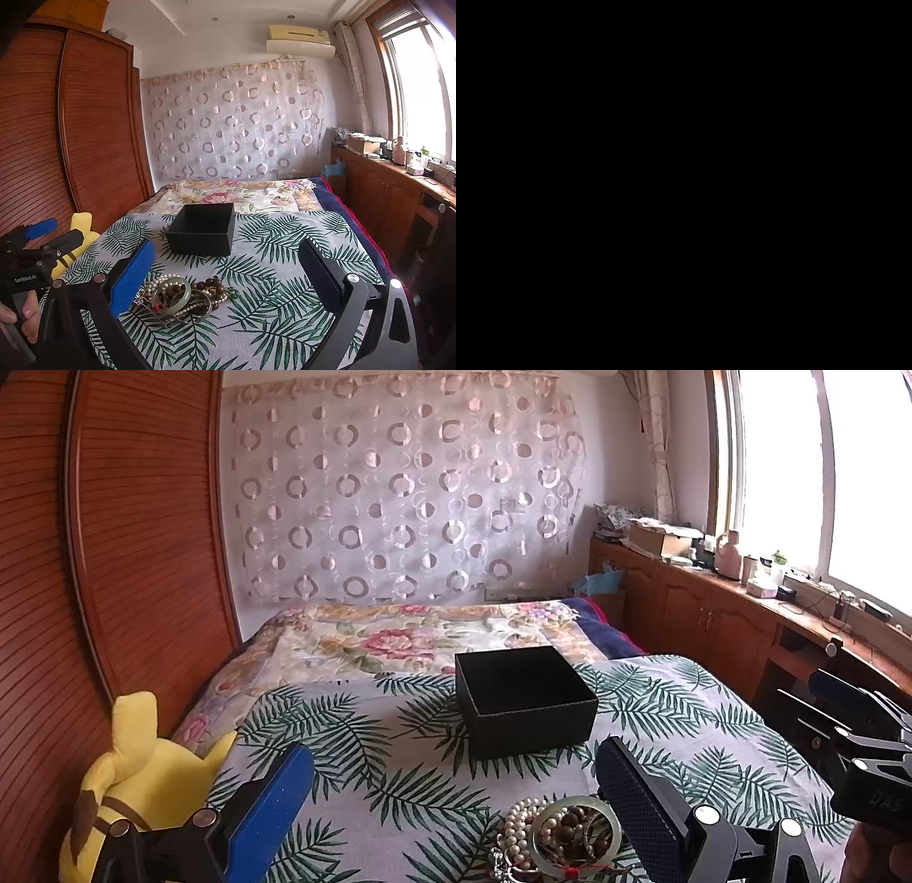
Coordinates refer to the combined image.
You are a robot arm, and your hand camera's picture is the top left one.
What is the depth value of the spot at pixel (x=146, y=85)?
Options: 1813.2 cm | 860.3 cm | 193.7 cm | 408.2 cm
193.7 cm
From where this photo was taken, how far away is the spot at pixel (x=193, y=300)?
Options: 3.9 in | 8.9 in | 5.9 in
8.9 in
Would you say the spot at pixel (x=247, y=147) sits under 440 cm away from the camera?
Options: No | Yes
Yes
